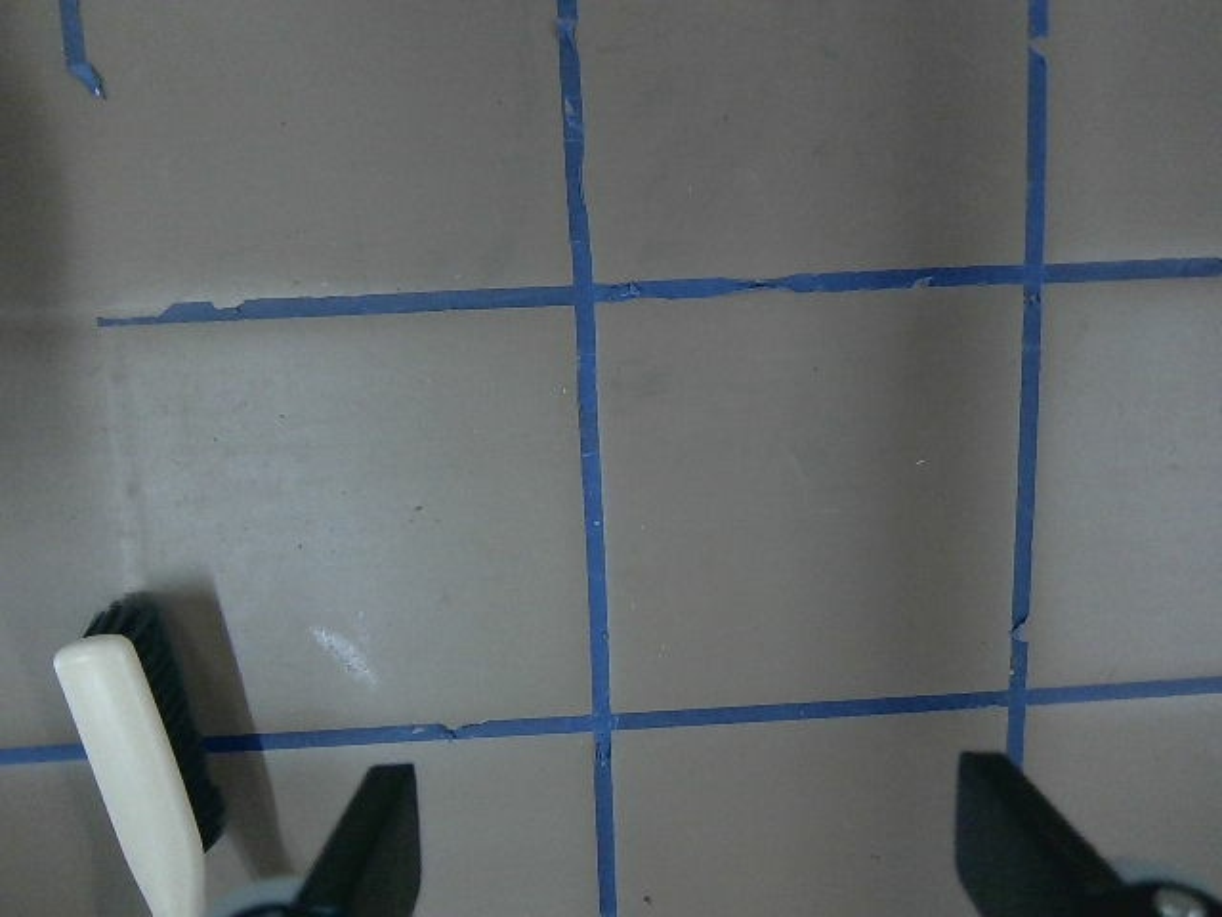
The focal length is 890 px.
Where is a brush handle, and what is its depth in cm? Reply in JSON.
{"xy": [104, 682], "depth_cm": 42.9}
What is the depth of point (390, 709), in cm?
49.7
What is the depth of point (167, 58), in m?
0.434
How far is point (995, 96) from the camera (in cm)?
45.3
